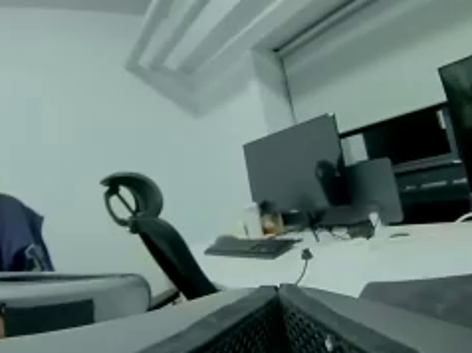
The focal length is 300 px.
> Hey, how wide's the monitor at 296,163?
about 0.34 metres
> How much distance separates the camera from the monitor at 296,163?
about 1.22 metres
